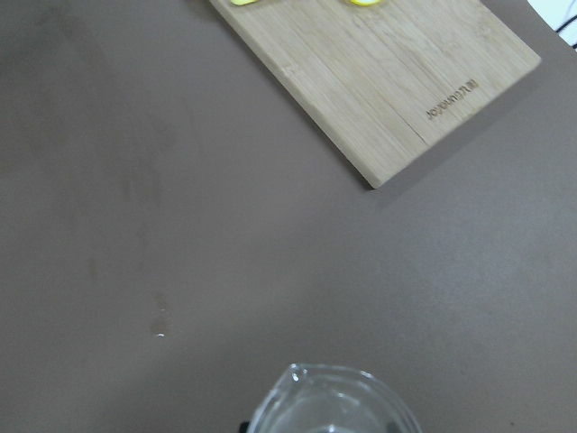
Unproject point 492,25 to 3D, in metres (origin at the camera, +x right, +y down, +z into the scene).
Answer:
(0.219, -0.205, 0.449)

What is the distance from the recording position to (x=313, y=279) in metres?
0.364

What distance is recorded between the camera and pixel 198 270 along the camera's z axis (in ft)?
1.173

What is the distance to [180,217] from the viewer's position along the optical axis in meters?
0.370

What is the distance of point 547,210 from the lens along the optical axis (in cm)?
40.5

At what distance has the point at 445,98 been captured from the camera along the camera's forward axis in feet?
1.357

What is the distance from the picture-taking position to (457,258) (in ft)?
1.253

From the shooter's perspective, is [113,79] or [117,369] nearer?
[117,369]

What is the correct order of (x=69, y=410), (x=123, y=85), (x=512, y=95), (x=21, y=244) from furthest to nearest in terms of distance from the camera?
1. (x=512, y=95)
2. (x=123, y=85)
3. (x=21, y=244)
4. (x=69, y=410)

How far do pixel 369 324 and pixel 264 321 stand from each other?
3.51 inches

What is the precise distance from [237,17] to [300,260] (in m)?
0.253

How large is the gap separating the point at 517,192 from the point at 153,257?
348 mm

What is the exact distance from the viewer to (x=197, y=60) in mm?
422

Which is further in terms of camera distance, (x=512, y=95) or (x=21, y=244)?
(x=512, y=95)

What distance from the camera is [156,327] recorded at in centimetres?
34.0

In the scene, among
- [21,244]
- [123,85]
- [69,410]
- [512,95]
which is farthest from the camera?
[512,95]

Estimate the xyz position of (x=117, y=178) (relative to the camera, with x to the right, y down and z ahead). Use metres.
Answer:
(-0.155, -0.033, 0.377)

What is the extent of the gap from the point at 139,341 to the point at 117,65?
0.266 metres

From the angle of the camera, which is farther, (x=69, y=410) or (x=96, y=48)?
(x=96, y=48)

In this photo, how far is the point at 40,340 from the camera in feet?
1.080

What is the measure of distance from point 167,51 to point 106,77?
64 millimetres

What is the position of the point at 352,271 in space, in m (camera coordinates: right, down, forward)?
(0.055, 0.050, 0.369)

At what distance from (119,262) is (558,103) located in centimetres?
47.0
